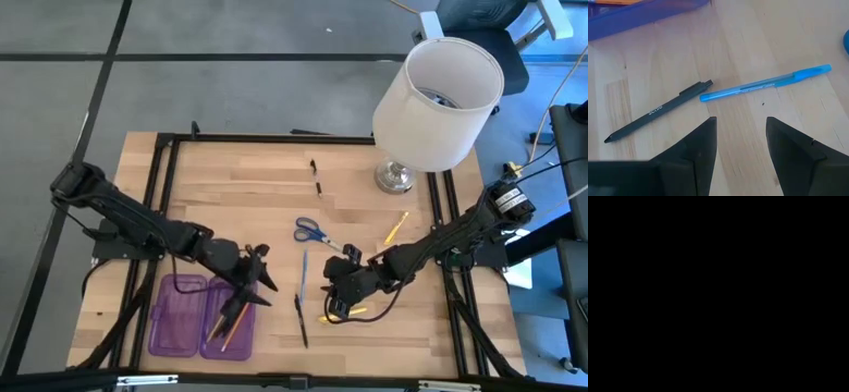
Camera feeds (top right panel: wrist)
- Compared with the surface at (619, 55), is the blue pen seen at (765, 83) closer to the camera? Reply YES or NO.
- YES
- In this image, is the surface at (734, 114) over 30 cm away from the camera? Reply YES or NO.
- NO
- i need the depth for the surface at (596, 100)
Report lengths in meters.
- about 0.238 m
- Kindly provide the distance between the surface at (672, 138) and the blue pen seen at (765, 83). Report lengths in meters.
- about 0.123 m
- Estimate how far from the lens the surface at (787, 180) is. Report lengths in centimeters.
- about 7.7 cm
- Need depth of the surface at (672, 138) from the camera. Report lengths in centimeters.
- about 20.5 cm
